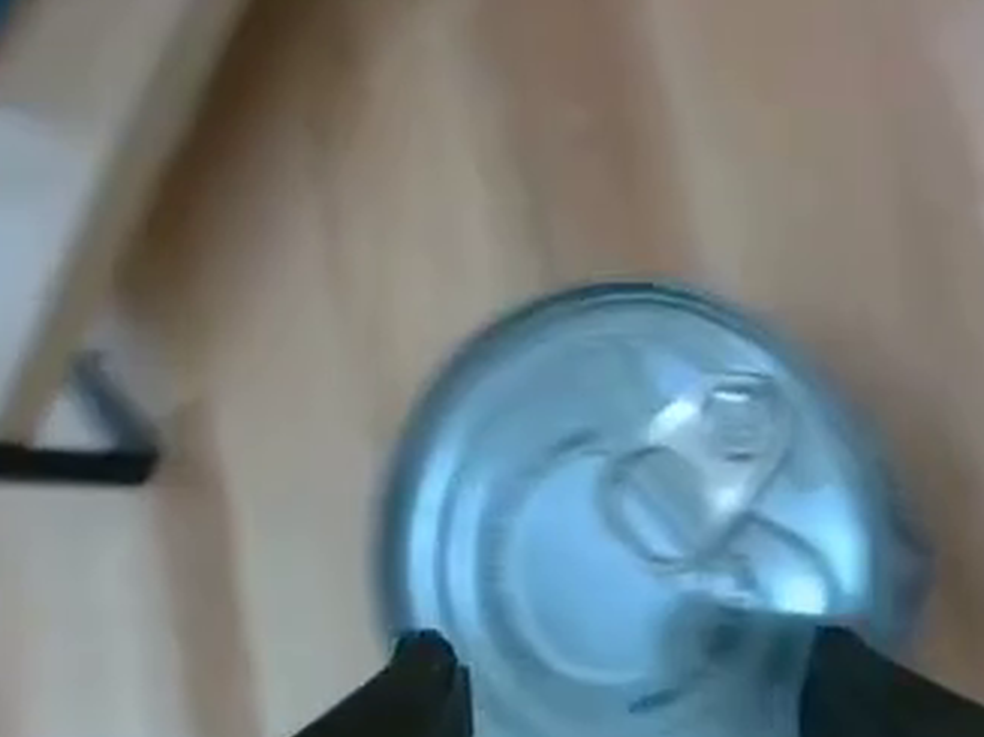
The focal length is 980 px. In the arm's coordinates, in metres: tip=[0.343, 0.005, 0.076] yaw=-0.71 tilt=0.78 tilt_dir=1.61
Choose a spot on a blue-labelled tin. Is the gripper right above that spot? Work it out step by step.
Blue-labelled tin: at (642, 567)
Going straight down, the gripper lands at: (698, 685)
Offset right in the image ≈ -0.005 m
Offset up in the image ≈ 0.015 m
Image right, in the arm's axes = (cos(yaw), sin(yaw)) = (cos(-0.71), sin(-0.71)) = (0.758, -0.652)
Image up, in the arm's axes = (-sin(yaw), cos(yaw)) = (0.652, 0.758)
Move = offset right · image right + offset up · image up = -0.005 · (0.758, -0.652) + 0.015 · (0.652, 0.758) = (0.006, 0.015) m
Target = tip + move = (0.343, 0.005) + (0.006, 0.015) = (0.349, 0.020) m
Distance to move = √(0.006² + 0.015²) = 0.016 m
Lined up (within 0.02 m)? 0.016 < 0.02, so yes
